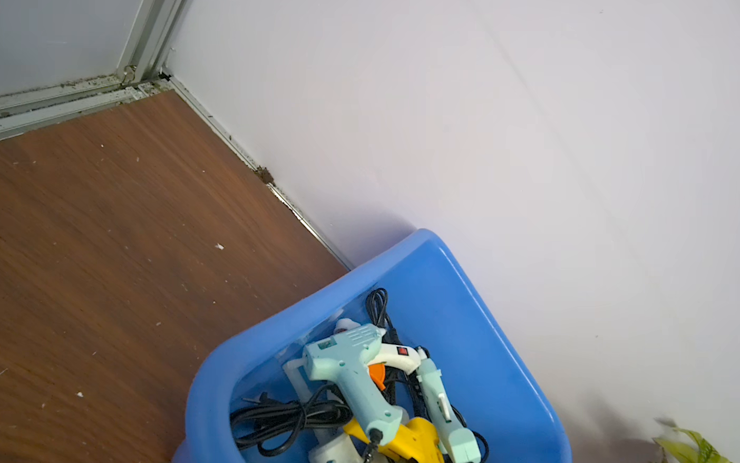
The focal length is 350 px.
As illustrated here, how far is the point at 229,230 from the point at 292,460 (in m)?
0.226

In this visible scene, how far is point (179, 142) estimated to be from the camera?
1.304 ft

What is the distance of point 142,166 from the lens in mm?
342

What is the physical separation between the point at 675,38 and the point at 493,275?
0.282 m

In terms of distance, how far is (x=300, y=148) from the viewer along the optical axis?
1.589 feet

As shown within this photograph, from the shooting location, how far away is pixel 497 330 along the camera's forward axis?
0.454m

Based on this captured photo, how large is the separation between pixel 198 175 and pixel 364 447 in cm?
31.6

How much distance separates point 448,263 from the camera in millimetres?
461

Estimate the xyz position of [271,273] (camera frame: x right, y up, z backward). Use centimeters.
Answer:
(-11.3, -4.7, -39.2)

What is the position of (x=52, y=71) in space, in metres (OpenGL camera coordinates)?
(-0.313, 0.147, -0.342)

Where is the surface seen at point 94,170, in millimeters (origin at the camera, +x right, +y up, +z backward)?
(-244, 50, -301)

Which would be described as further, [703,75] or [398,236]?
[398,236]

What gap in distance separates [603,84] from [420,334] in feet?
1.077

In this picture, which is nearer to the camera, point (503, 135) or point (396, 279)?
point (503, 135)

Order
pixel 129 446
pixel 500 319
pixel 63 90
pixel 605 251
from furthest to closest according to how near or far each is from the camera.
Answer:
pixel 500 319, pixel 605 251, pixel 63 90, pixel 129 446

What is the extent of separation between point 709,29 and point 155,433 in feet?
1.812

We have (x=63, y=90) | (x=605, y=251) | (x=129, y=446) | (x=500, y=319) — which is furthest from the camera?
(x=500, y=319)

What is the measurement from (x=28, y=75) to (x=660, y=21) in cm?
58.0

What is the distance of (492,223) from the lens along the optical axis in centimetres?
47.5

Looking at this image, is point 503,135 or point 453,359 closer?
point 503,135

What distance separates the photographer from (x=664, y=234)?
436 millimetres

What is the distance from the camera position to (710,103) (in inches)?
14.96

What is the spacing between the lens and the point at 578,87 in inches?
15.58
